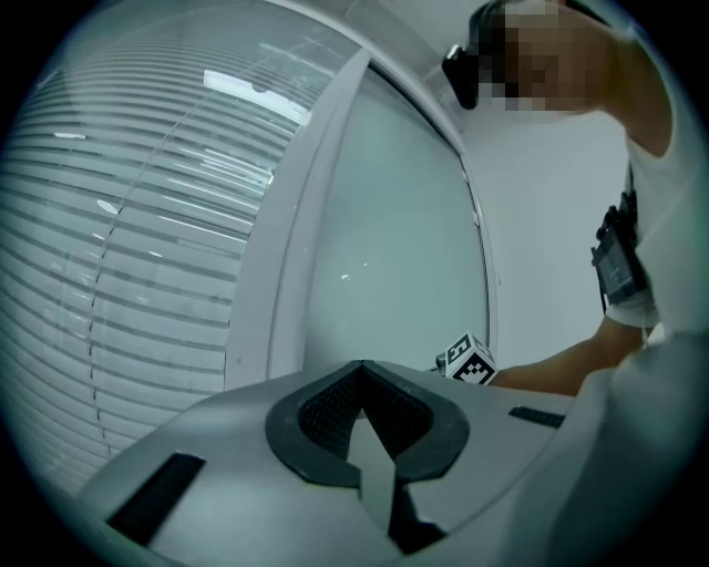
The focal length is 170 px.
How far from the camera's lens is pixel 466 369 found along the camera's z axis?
0.21 meters

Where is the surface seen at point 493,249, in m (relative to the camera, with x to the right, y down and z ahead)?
(0.791, -0.185, 0.793)

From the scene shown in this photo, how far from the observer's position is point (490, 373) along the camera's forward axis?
0.20 m

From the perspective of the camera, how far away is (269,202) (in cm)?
15.8

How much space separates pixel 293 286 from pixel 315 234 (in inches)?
2.44

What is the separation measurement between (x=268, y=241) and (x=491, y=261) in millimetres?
1011

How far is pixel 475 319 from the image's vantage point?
598 millimetres

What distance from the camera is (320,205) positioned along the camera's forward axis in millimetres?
183

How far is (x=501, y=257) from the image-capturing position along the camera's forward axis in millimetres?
804

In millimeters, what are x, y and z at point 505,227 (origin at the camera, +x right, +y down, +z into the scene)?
(937, -340, 811)

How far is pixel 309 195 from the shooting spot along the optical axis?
177 millimetres

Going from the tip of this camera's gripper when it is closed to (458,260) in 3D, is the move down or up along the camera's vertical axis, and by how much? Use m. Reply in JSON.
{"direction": "up", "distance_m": 0.129}

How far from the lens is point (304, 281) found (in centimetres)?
16.2

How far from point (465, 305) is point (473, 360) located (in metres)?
0.40

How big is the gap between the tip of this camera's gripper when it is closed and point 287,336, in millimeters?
81

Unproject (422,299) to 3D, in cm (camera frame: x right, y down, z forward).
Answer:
(16.4, 4.3, 39.1)

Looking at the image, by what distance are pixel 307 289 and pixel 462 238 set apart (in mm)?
689

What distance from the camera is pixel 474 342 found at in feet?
0.74

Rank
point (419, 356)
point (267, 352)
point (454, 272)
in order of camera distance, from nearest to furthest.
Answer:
point (267, 352) → point (419, 356) → point (454, 272)

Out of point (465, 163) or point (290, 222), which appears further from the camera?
point (465, 163)

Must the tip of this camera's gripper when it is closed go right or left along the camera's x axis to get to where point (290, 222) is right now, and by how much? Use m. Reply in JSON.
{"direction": "left", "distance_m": 0.075}

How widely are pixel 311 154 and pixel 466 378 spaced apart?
1.301 ft

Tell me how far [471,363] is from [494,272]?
80.3 centimetres

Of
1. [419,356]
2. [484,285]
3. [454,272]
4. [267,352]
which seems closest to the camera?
[267,352]

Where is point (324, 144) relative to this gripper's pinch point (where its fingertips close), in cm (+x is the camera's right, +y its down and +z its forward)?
(-5.3, -25.2, 9.0)

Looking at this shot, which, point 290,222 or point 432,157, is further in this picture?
point 432,157

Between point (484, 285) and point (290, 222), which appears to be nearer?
point (290, 222)
